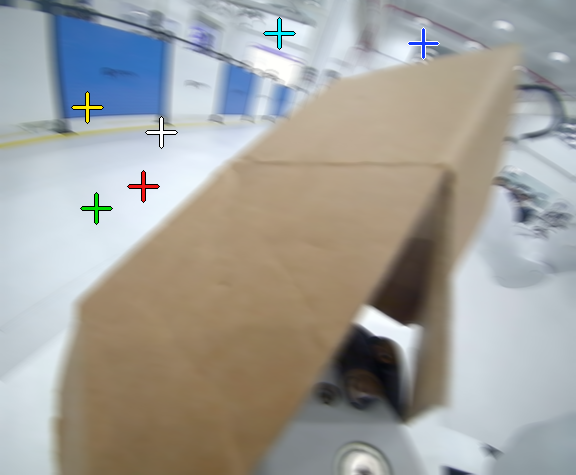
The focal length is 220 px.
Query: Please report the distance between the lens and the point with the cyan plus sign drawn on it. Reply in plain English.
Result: The point with the cyan plus sign drawn on it appears at a camera distance of 5.80 m.
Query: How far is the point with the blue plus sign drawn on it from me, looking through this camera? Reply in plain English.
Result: Along the camera's viewing axis, the point with the blue plus sign drawn on it is 5.38 m out.
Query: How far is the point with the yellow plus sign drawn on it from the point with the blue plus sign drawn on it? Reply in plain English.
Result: The Euclidean distance from the point with the yellow plus sign drawn on it to the point with the blue plus sign drawn on it measures 7.89 m.
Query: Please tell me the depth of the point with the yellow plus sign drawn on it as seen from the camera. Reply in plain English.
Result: From where the picture was taken, the point with the yellow plus sign drawn on it is about 2.27 m away.
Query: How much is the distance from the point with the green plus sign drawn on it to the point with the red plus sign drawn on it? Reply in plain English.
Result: The distance separating the point with the green plus sign drawn on it and the point with the red plus sign drawn on it is roughly 0.49 m.
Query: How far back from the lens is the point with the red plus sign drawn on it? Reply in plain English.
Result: Measured from the camera, the point with the red plus sign drawn on it is 1.90 m away.
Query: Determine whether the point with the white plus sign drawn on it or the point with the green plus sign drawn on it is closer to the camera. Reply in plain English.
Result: Looking at the point with the white plus sign drawn on it and the point with the green plus sign drawn on it, the camera sits closer to the point with the green plus sign drawn on it.
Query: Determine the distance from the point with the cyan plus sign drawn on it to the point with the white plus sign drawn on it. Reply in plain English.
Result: Between the point with the cyan plus sign drawn on it and the point with the white plus sign drawn on it, the distance is 5.36 m.
